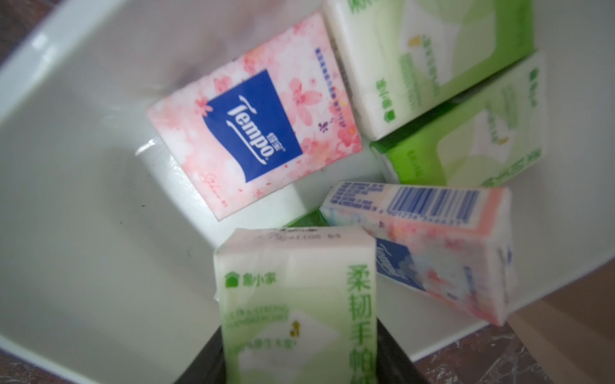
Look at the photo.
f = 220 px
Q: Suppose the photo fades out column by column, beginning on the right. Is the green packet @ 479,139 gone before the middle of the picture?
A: yes
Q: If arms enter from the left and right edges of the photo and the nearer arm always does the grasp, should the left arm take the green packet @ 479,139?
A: no
